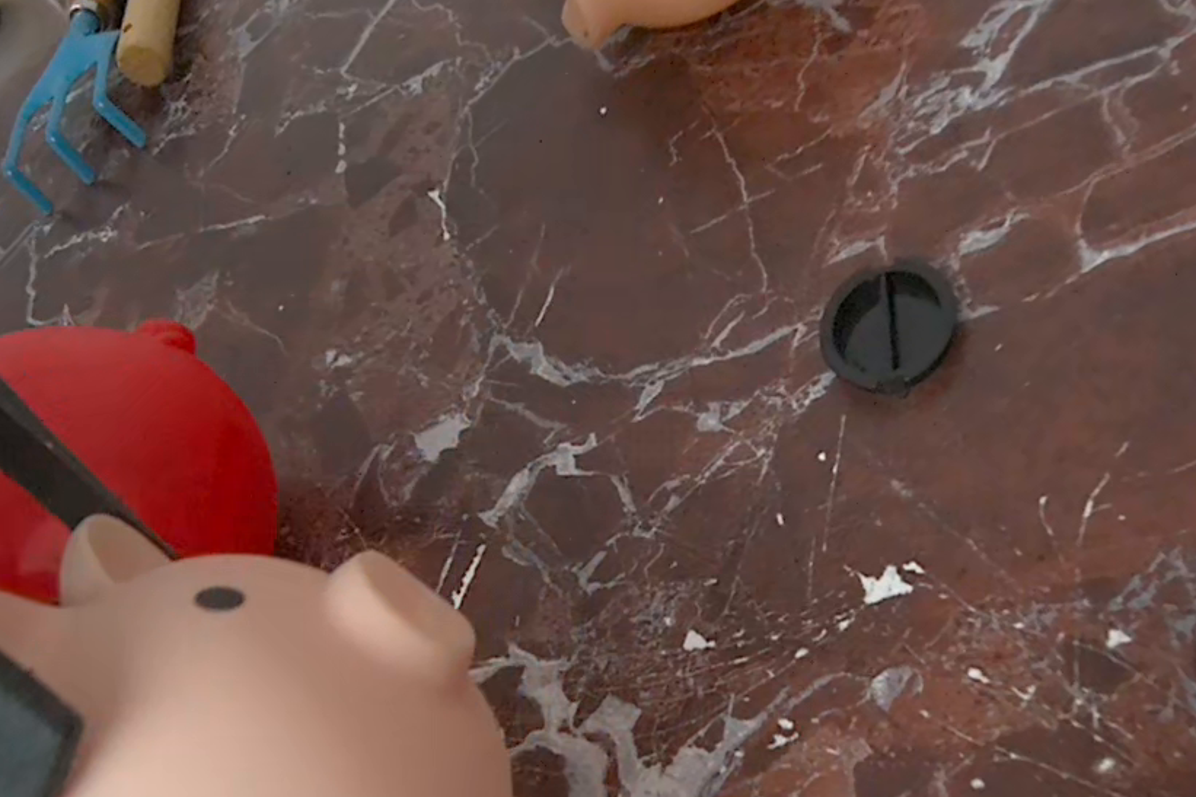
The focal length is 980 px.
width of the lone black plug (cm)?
3.6

